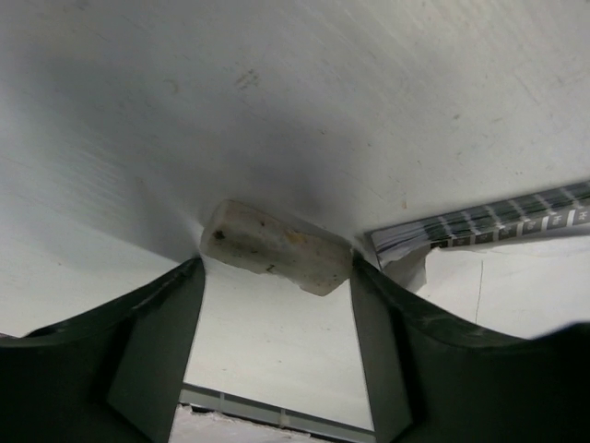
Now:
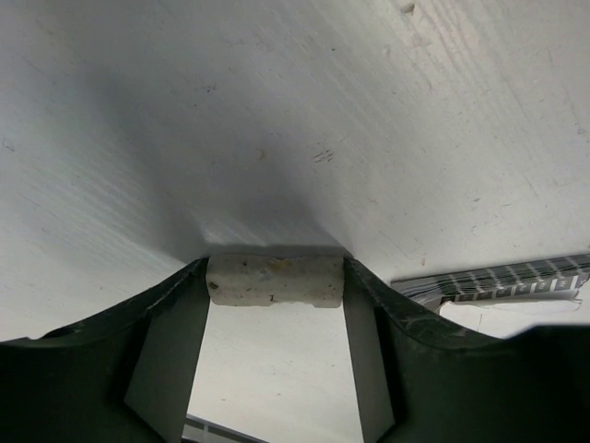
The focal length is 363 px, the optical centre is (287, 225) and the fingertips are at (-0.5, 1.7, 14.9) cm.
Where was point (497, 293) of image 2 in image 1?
[499, 233]
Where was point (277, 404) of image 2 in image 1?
[279, 371]
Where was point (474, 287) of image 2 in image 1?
[468, 229]
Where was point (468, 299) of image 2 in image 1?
[464, 244]
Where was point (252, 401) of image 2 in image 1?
[253, 369]
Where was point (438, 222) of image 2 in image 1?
[413, 153]
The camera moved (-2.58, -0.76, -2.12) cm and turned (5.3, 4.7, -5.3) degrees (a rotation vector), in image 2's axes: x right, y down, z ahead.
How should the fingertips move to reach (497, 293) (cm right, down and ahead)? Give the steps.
Match in image 1: (499, 233)
Lens distortion: small
Without the rotation = (499, 233) rotated by (-5.3, -4.7, 5.3) degrees = (459, 283)
Parallax in x = 459 - 497 = -38 px
Pixels from centre = 459 - 287 = 172 px
Depth = (focal length * move right - pixels from centre * move ahead) / parallax = (363 * (-2.58) - 172 * (-2.12)) / (-38) = (-936.54 - (-364.64)) / (-38) = -571.9 / (-38) = 15.0 cm
Right of the camera = (x - centre x) * depth / focal length = (497 - 287) * 15.0 / 363 = 8.7 cm
Down from the camera = (y - centre y) * depth / focal length = (293 - 225) * 15.0 / 363 = 2.8 cm
From the fingertips = (right, down, depth) - fingertips = (8.7, 2.8, 15.0) - (-0.5, 1.7, 14.9) = (9.2, 1.1, 0.1) cm
Between the fingers? no
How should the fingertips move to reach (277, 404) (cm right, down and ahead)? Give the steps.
Match in image 1: (279, 371)
Lens distortion: small
Without the rotation = (279, 371) rotated by (-5.3, -4.7, 5.3) degrees = (232, 410)
Parallax in x = 232 - 277 = -45 px
Pixels from centre = 232 - 287 = -55 px
Depth = (focal length * move right - pixels from centre * move ahead) / parallax = (363 * (-2.58) - (-55) * (-2.12)) / (-45) = (-936.54 - 116.6) / (-45) = -1053.14 / (-45) = 23.4 cm
Right of the camera = (x - centre x) * depth / focal length = (277 - 287) * 23.4 / 363 = -0.6 cm
Down from the camera = (y - centre y) * depth / focal length = (404 - 225) * 23.4 / 363 = 11.5 cm
From the fingertips = (right, down, depth) - fingertips = (-0.6, 11.5, 23.4) - (-0.5, 1.7, 14.9) = (-0.1, 9.8, 8.5) cm
Between the fingers? no
